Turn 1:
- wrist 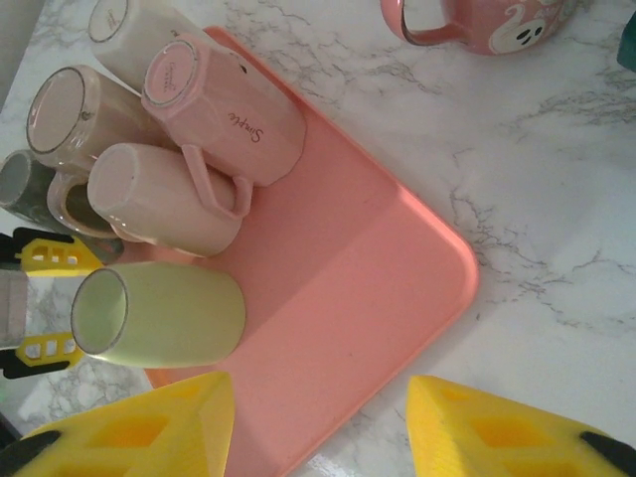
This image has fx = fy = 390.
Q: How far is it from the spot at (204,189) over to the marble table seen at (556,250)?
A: As the crow flies, the spot at (204,189) to the marble table seen at (556,250) is 23.8 cm.
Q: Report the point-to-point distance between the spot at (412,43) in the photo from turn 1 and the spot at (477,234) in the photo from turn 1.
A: The vector from the spot at (412,43) in the photo from turn 1 to the spot at (477,234) in the photo from turn 1 has a length of 12.6 cm.
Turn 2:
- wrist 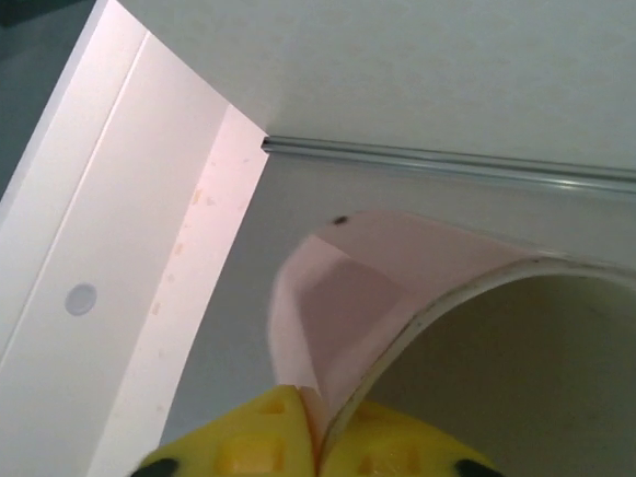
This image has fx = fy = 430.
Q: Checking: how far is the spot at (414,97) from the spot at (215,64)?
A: The vector from the spot at (414,97) to the spot at (215,64) has a length of 32.4 cm.
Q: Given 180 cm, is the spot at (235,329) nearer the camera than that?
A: Yes.
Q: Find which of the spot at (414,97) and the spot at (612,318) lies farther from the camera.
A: Comparing the spot at (612,318) and the spot at (414,97), the more distant object is the spot at (414,97).
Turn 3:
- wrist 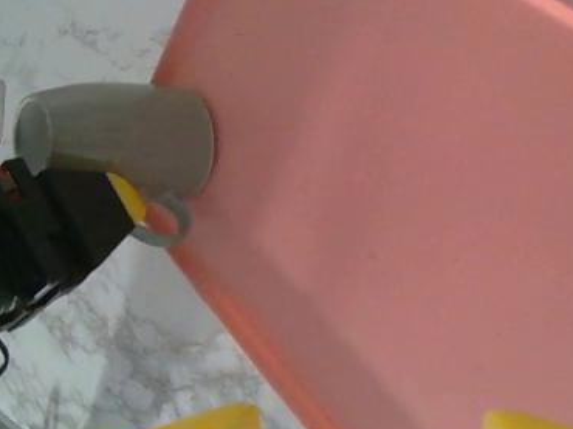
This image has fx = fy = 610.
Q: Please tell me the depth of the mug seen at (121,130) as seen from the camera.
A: In camera coordinates, the mug seen at (121,130) has a depth of 38.6 cm.
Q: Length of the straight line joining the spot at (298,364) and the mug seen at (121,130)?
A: The distance separating the spot at (298,364) and the mug seen at (121,130) is roughly 17.9 cm.
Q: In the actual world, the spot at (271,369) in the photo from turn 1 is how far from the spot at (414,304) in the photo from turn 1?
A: In the real scene, the spot at (271,369) in the photo from turn 1 and the spot at (414,304) in the photo from turn 1 are separated by 12.3 cm, point to point.
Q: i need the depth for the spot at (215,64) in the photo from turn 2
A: The camera is separated from the spot at (215,64) in the photo from turn 2 by 70.2 cm.
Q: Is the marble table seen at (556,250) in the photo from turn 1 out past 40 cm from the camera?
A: No.
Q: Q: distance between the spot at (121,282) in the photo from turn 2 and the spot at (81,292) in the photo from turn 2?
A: The direct distance between the spot at (121,282) in the photo from turn 2 and the spot at (81,292) in the photo from turn 2 works out to 17.5 cm.
